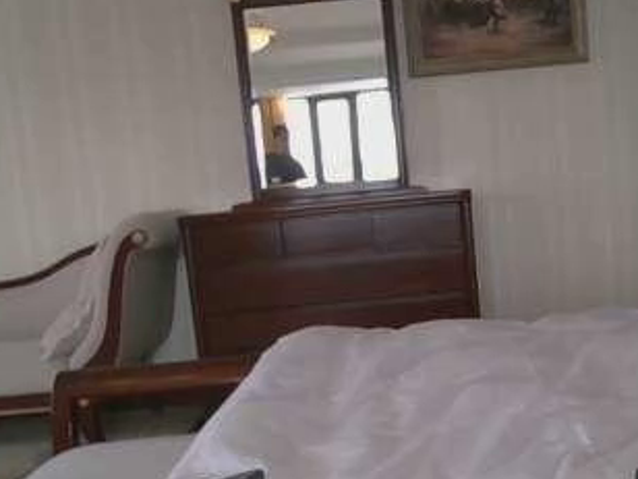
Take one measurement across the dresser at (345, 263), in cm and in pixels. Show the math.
True span ≈ 113.7 cm
Edge pixels: (191, 286), (471, 245)
Span in the image = sqrt((471 - 191)^2 + (286 - 245)^2) = 283 px
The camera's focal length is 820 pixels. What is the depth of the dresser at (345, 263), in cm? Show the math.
Distance from the camera = focal length * true span / span in the image = 820 * 113.7 / 283 = 329.4 cm
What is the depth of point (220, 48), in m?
3.600
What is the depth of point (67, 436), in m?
1.750
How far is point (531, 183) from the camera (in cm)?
372.5
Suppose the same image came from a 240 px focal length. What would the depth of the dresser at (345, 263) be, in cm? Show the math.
Distance from the camera = focal length * true span / span in the image = 240 * 113.7 / 283 = 96.4 cm
